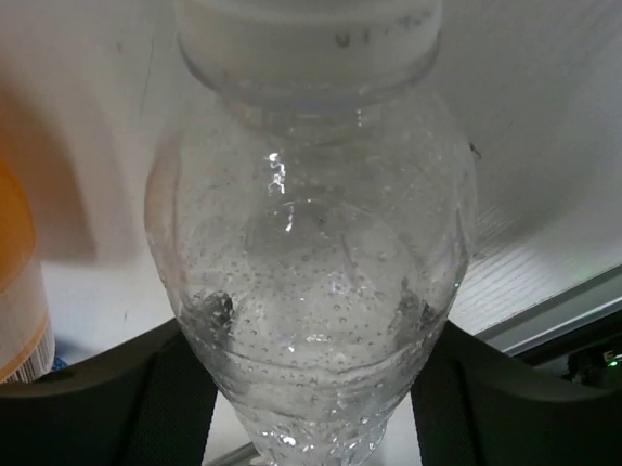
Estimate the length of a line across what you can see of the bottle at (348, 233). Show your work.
Physical size ≈ 10.7 cm
Opposite edges: (147, 233), (471, 233)
Size in the image = 471 - 147 = 324 px
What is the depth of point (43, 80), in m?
0.10
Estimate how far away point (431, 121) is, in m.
0.10
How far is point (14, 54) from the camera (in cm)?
9.4
